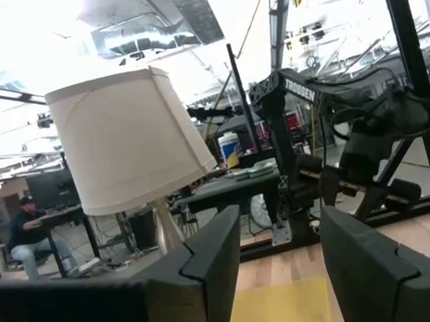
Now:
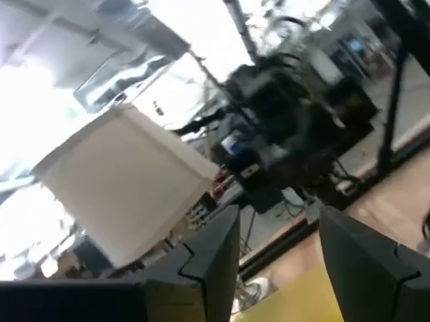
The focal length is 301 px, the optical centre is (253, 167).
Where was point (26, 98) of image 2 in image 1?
[45, 16]
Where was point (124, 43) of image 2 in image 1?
[162, 8]
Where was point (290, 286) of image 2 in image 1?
[240, 297]
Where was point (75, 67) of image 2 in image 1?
[108, 7]
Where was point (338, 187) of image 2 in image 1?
[312, 223]
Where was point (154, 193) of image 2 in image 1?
[150, 162]
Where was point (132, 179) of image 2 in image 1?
[136, 141]
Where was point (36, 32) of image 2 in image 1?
out of view
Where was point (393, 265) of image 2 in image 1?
on the gripper
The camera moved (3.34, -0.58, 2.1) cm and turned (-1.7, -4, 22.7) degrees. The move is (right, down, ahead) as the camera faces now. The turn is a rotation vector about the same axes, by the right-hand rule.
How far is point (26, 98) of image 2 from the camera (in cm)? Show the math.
In image 1: (45, 16)
Lens distortion: small
Corrected for the turn = (45, 16) rotated by (1.7, 4, -22.7) degrees = (31, 98)
Disparity in x = 31 - 26 = 5 px, too small to triangulate
Depth: about 310.2 cm
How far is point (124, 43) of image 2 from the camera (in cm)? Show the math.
In image 1: (162, 8)
Lens distortion: small
Corrected for the turn = (162, 8) rotated by (1.7, 4, -22.7) degrees = (128, 44)
Disparity in x = 128 - 124 = 4 px, too small to triangulate
Depth: about 336.1 cm
